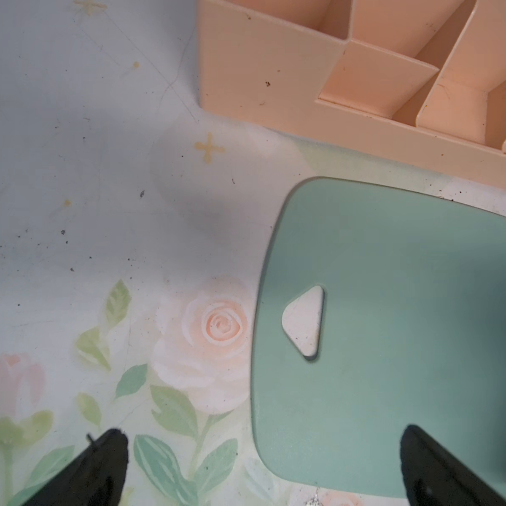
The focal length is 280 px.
**Question:** How far must the fingertips go to be at the green board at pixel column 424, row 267?
**Answer:** 223 millimetres

**Question:** How far must the fingertips go to be at the peach file organizer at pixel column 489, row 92?
**Answer:** 311 millimetres

